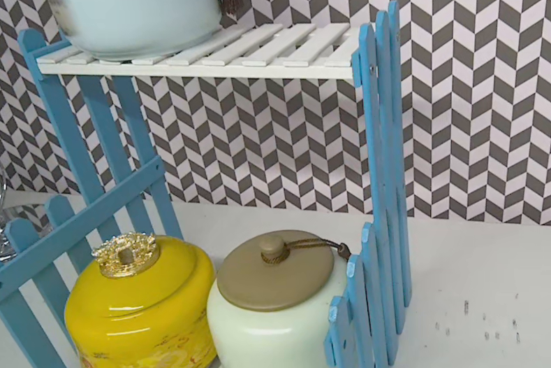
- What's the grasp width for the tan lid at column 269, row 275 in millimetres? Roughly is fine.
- 59 millimeters
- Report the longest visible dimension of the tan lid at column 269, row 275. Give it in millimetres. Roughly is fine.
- 97 millimeters
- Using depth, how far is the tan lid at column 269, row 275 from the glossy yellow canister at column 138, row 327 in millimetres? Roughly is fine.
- 116 millimeters
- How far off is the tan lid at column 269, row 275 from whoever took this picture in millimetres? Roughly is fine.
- 374 millimeters
